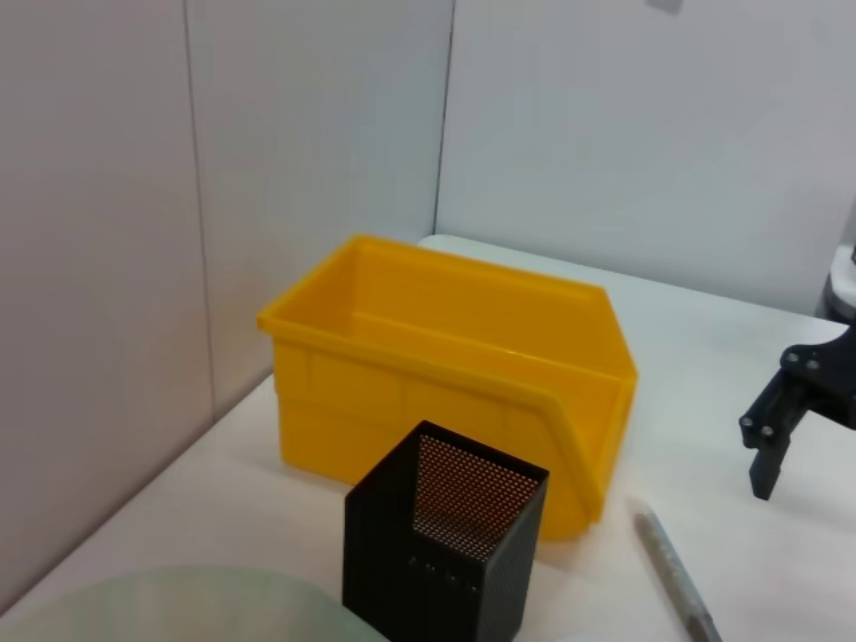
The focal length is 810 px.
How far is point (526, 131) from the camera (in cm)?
81.8
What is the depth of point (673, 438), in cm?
59.9
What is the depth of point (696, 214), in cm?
79.9
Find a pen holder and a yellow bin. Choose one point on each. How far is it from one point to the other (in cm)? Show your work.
Pen holder: pixel (444, 518), depth ≈ 43.6 cm
Yellow bin: pixel (396, 335), depth ≈ 59.8 cm
Gap across the image ≈ 10.1 cm
Depth gap = 59.8 - 43.6 = 16.2 cm
Total distance = √(gap across the image² + depth gap²) = √(10.1² + 16.2²) = 19.1 cm
